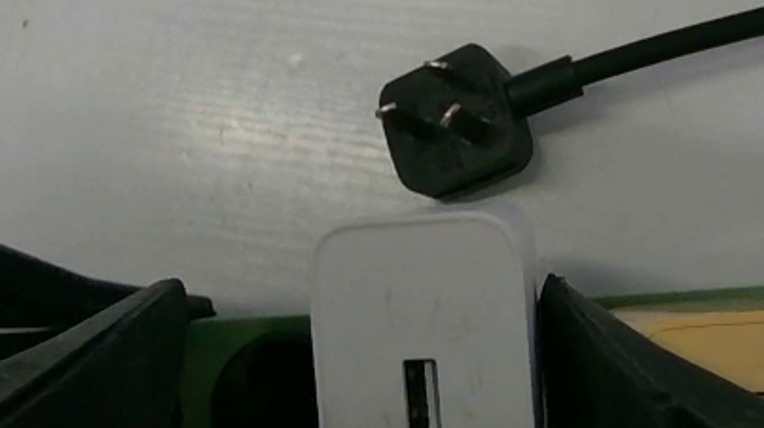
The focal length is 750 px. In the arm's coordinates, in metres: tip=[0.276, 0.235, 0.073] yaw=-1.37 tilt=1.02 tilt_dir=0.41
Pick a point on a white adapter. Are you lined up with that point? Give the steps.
White adapter: pixel (423, 298)
Spot straight below the gripper: (360, 300)
Offset right in the image ≈ 0.020 m
Offset up in the image ≈ 0.001 m
Image right, in the arm's axes = (cos(yaw), sin(yaw)) = (cos(-1.37), sin(-1.37)) = (0.199, -0.980)
Image up, in the arm's axes = (-sin(yaw), cos(yaw)) = (0.980, 0.199)
Move = offset right × image right + offset up × image up = 0.020 × (0.199, -0.980) + 0.001 × (0.980, 0.199) = (0.005, -0.019) m
New position = tip + move = (0.276, 0.235) + (0.005, -0.019) = (0.281, 0.216) m
Length of the move = √(0.005² + (-0.019)²) = 0.01965 m
Lined up (within 0.02 m)? 0.01965 < 0.02, so yes
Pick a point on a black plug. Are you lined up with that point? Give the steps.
Black plug: pixel (454, 116)
Spot straight below the gripper: (360, 300)
Offset right in the image ≈ 0.010 m
Offset up in the image ≈ 0.047 m
Image right, in the arm's axes = (cos(yaw), sin(yaw)) = (cos(-1.37), sin(-1.37)) = (0.199, -0.980)
Image up, in the arm's axes = (-sin(yaw), cos(yaw)) = (0.980, 0.199)
Move = offset right × image right + offset up × image up = 0.010 × (0.199, -0.980) + 0.047 × (0.980, 0.199) = (0.048, 0.000) m
New position = tip + move = (0.276, 0.235) + (0.048, 0.000) = (0.324, 0.235) m
Length of the move = √(0.048² + 0.000²) = 0.048 m
Lined up (within 0.02 m)? 0.048 ≥ 0.02, so no
